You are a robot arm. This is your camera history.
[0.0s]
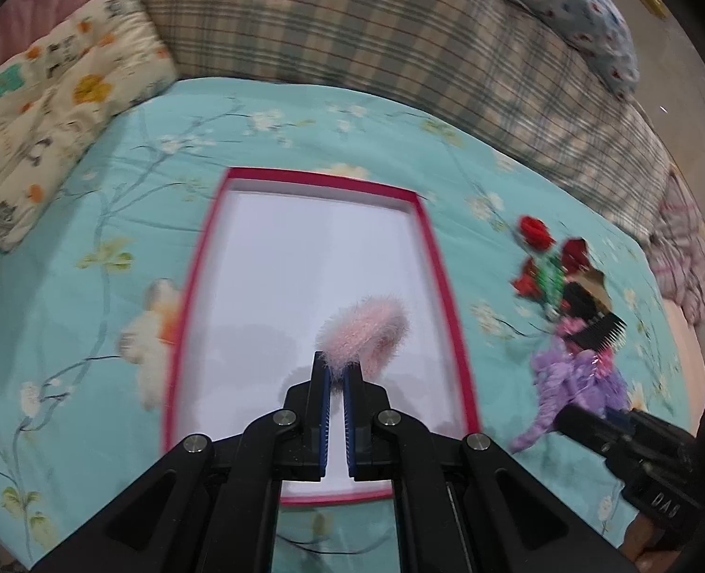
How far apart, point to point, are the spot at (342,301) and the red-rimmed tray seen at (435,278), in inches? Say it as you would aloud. Four inches.
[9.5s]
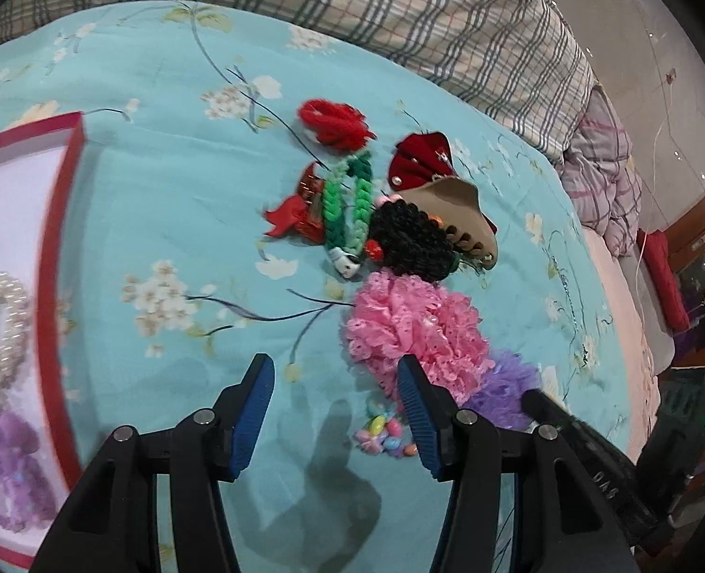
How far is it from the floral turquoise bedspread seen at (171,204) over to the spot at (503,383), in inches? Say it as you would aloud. Ten inches.
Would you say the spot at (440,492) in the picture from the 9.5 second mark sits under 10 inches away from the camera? Yes.
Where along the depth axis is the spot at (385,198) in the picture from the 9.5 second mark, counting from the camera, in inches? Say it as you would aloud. Eight inches.
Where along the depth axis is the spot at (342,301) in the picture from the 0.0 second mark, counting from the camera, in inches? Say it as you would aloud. Ten inches.
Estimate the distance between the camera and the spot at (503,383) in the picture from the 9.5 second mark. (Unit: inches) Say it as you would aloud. Seven inches.
